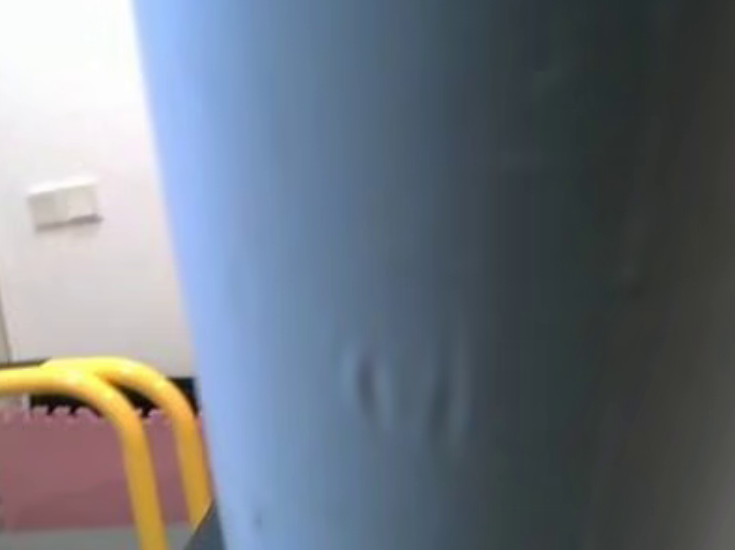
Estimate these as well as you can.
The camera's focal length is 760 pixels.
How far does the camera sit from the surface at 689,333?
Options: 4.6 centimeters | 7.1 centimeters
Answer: 7.1 centimeters
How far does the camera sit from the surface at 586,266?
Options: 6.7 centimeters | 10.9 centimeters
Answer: 6.7 centimeters
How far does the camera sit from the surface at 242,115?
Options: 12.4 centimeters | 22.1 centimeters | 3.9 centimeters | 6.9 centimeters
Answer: 6.9 centimeters
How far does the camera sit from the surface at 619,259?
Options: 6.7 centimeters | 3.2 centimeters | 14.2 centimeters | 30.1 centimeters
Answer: 6.7 centimeters
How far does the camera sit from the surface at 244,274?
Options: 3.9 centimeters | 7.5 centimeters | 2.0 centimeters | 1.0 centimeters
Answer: 7.5 centimeters
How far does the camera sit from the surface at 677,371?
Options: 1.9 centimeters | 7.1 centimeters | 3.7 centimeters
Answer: 7.1 centimeters
